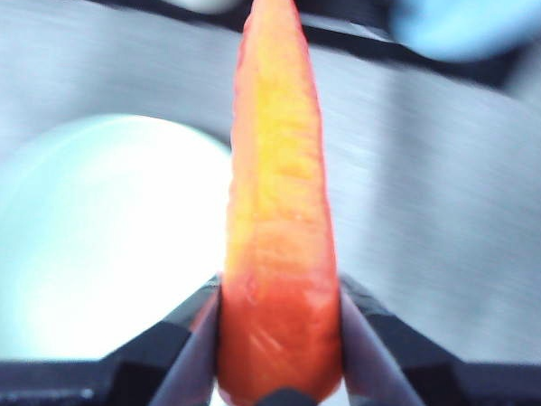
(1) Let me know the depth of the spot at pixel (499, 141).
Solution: about 244 mm
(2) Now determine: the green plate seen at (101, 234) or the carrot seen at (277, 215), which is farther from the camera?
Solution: the green plate
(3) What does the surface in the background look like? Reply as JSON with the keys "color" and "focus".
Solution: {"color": "grey", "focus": "blurry"}
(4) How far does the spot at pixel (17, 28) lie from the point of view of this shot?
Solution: about 350 mm
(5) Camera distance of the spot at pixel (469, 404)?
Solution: about 53 mm
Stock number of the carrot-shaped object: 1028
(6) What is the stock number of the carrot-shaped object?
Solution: 1028
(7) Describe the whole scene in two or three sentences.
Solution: A gripper holds an orange-red, carrot-shaped object that tapers toward the top of the view. Behind it is a blurry, pale greenish-white round item on a grey surface. Something dark and a light blue item can be seen along the top edge.
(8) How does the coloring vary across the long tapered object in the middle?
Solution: Mottled red, orange and yellow
